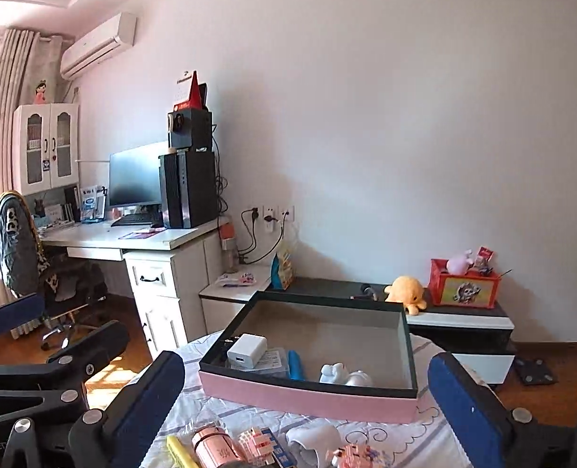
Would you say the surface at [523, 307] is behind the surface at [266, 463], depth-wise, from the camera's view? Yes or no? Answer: Yes
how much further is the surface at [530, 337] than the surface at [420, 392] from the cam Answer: 3 ft
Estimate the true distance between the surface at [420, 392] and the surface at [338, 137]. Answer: 4 ft
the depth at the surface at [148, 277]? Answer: 4 ft
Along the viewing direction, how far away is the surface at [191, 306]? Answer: 4 ft
